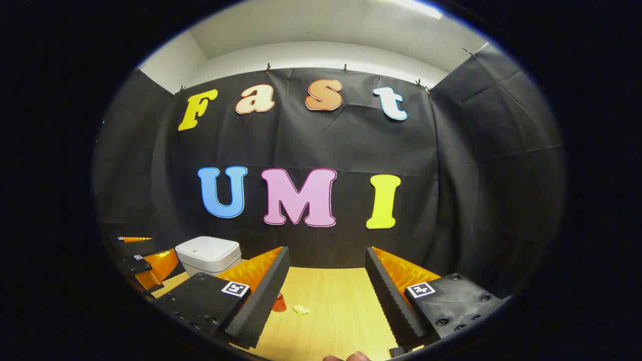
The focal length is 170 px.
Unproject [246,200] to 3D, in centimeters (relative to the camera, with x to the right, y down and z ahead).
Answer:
(-40.2, 9.4, 78.5)

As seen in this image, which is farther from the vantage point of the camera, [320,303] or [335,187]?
[335,187]

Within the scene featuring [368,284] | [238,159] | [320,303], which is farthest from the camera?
[238,159]

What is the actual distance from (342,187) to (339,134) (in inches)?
12.11

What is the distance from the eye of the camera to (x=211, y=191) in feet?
2.337

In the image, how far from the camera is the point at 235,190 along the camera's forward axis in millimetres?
757

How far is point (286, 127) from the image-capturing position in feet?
2.528

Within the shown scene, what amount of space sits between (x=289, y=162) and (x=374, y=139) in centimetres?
46.0

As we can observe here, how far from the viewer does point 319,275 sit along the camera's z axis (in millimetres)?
752

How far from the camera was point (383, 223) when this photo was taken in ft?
2.605

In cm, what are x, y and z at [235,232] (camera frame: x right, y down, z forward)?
(-48.9, 31.0, 78.2)

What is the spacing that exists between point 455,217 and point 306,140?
3.286 feet

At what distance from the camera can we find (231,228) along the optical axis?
772 mm

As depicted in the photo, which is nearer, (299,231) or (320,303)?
(320,303)

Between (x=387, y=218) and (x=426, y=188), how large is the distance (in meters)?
0.310

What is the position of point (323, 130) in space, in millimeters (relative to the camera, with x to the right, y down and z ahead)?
(8, -319, 782)

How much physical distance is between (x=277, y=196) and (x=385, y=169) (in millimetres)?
571

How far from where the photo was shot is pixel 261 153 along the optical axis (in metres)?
0.794

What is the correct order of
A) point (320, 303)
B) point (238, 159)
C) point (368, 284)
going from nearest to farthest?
point (320, 303) < point (368, 284) < point (238, 159)

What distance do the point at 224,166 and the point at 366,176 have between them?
736 millimetres

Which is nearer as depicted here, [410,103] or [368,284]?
[368,284]

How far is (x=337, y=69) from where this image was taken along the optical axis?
0.839m

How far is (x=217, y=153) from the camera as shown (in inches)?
28.04
